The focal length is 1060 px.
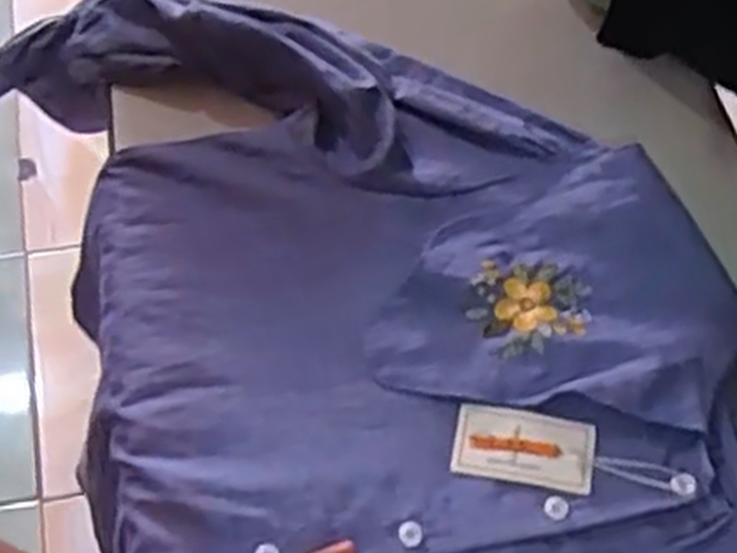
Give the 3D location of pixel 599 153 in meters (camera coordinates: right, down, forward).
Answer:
(0.153, -0.082, 0.719)

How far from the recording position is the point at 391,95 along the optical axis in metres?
0.766

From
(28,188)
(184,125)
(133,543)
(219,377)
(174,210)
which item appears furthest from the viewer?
(28,188)

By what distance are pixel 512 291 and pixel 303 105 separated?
0.671ft

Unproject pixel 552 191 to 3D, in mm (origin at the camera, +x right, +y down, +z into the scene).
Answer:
(122, -56, 717)

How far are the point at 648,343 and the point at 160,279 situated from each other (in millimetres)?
311

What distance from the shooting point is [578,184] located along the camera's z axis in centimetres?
71.7

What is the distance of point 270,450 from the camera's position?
625mm

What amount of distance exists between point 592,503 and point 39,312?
1.124m

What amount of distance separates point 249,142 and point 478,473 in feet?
0.924

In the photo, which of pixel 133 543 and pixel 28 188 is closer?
pixel 133 543

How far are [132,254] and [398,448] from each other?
221mm

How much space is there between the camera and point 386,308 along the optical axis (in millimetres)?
679

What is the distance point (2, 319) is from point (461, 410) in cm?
108.2

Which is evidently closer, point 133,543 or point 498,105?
point 133,543

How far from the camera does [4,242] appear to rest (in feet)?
5.166

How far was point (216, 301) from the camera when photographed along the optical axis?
26.94 inches

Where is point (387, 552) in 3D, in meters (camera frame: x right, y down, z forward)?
(0.011, 0.154, 0.595)

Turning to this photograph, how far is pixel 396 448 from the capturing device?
2.066 feet

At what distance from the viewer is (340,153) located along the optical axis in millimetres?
736

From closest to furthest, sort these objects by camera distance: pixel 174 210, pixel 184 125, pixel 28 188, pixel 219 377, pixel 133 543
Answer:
pixel 133 543 → pixel 219 377 → pixel 174 210 → pixel 184 125 → pixel 28 188

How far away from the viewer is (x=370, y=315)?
0.678 meters

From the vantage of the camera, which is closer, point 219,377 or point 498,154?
point 219,377
